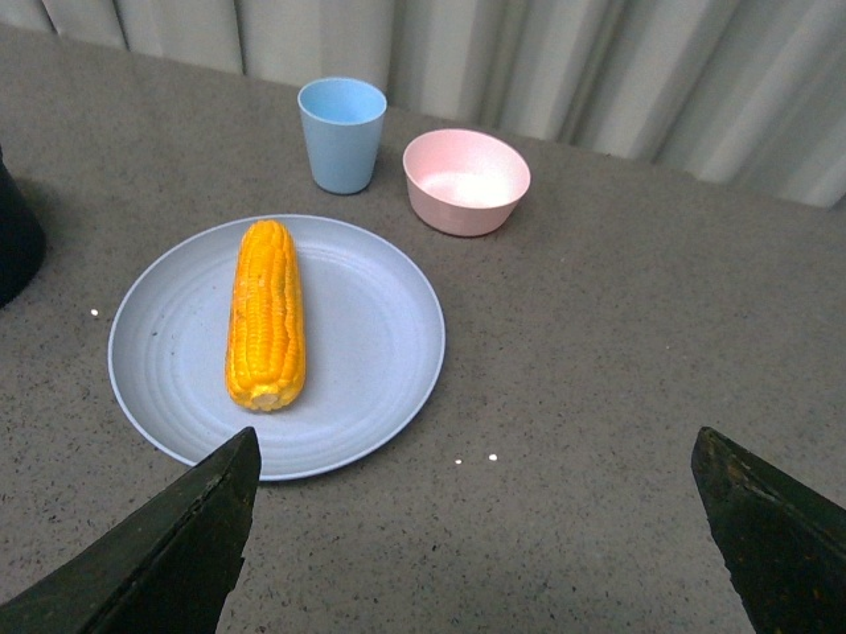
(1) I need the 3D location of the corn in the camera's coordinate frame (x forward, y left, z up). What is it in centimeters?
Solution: [32.4, 9.7, -1.7]
